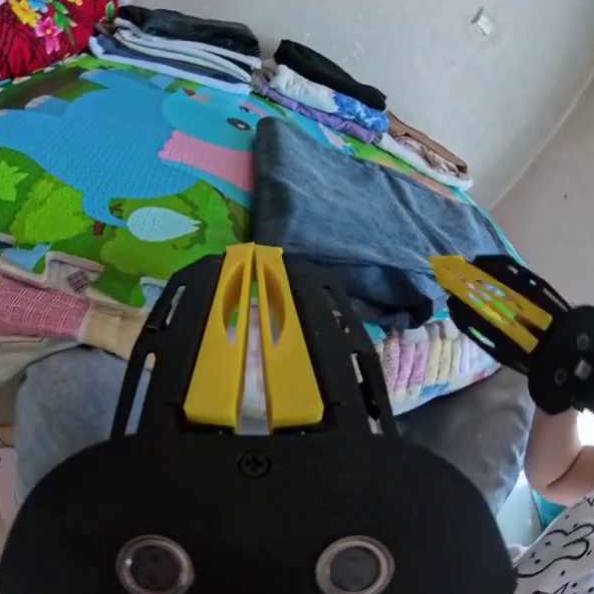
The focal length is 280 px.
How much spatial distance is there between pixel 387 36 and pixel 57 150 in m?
1.410

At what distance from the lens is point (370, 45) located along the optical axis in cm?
92.2

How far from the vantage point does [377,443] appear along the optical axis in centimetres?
5.8

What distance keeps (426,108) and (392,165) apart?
77.4 centimetres

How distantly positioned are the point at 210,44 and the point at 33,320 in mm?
760

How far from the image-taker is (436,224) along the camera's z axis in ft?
1.903

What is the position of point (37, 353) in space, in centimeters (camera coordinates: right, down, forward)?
(-19.7, 5.6, 15.9)

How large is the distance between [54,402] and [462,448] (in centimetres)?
74.1

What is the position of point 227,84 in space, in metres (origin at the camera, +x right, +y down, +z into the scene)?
(-0.181, -0.582, 0.608)

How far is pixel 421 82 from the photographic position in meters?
1.101

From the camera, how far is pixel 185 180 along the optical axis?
331 mm

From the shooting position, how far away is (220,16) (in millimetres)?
708

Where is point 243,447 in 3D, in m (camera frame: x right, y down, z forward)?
(-0.010, 0.032, 0.055)

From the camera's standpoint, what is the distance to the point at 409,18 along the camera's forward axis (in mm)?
813

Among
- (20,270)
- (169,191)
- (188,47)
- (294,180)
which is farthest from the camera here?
(188,47)

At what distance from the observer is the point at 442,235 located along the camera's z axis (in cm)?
55.2

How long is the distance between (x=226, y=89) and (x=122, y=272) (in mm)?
679

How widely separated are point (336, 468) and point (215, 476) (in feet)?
0.078

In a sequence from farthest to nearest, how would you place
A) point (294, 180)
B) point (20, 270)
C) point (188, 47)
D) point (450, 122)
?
point (450, 122), point (188, 47), point (294, 180), point (20, 270)

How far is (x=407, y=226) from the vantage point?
1.711 feet

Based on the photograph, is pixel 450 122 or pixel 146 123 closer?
pixel 146 123

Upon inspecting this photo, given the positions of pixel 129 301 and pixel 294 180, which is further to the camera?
pixel 294 180

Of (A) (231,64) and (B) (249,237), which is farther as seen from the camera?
(A) (231,64)
